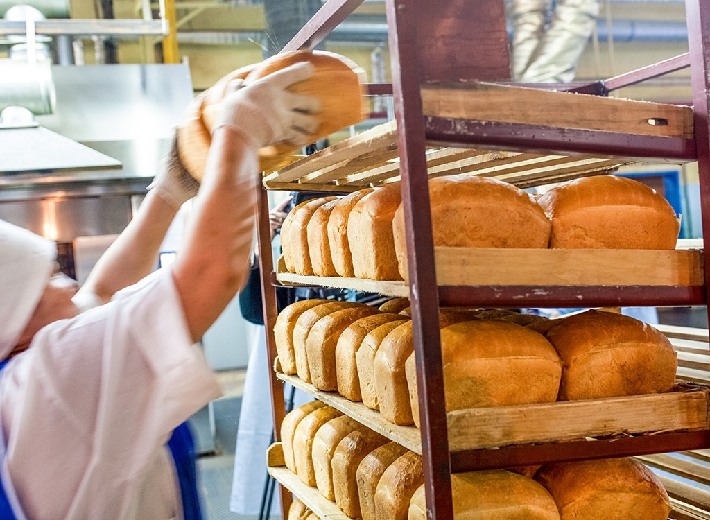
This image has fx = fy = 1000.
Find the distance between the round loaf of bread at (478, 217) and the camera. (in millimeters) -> ~1563 mm
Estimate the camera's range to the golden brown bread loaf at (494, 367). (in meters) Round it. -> ~1.55 m
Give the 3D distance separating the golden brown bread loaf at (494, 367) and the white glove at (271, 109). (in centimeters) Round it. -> ~52 cm
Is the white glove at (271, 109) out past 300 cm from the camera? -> no
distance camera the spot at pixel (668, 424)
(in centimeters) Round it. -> ~156 cm
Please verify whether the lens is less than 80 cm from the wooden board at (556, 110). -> no
